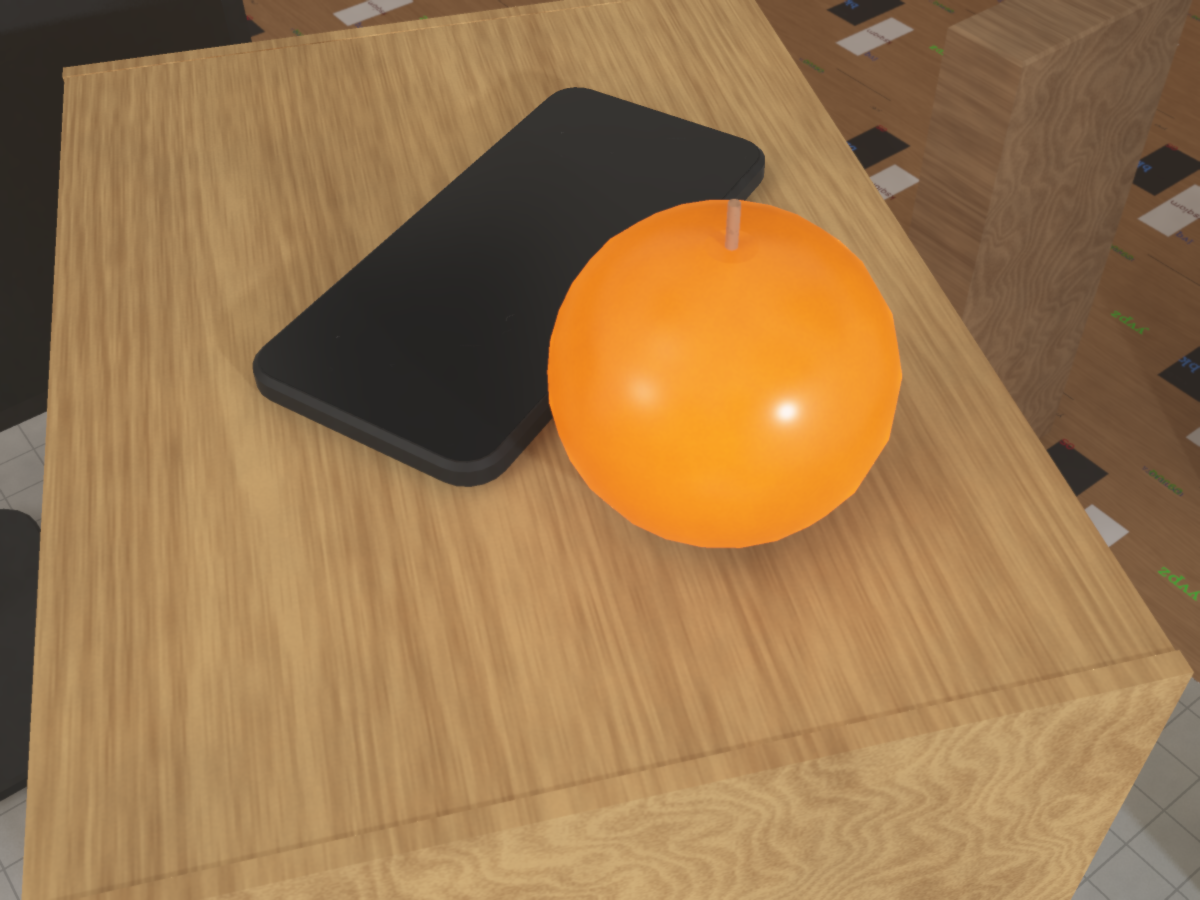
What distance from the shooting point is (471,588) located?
29.0 centimetres

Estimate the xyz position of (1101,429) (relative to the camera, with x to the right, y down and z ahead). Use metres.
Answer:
(0.745, -0.030, 2.009)

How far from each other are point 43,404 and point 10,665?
14.1cm

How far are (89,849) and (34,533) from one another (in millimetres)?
504

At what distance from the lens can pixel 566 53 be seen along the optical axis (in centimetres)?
43.9

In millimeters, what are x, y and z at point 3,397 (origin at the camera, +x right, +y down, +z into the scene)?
(-258, -23, 584)

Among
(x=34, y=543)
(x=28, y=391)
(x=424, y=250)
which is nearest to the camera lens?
(x=424, y=250)

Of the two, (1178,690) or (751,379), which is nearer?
(751,379)

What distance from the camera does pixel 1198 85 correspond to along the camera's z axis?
8.664ft

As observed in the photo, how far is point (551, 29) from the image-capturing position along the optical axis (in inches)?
17.69

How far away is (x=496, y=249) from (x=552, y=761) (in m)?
0.149

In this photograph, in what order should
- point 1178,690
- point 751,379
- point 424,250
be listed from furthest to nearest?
point 424,250 → point 1178,690 → point 751,379

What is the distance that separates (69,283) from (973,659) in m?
0.251

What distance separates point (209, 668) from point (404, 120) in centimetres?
20.0

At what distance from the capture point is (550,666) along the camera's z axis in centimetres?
27.7

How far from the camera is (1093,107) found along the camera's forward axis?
1505 mm

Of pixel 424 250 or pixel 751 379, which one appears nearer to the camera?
pixel 751 379

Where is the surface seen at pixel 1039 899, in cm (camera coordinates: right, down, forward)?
(11.1, 11.4, 34.3)

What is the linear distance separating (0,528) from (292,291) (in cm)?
43.4

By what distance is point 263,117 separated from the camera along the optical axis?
1.364 feet

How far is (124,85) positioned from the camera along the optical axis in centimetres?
42.9

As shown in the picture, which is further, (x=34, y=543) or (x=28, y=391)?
(x=34, y=543)

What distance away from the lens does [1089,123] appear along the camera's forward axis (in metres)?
1.521
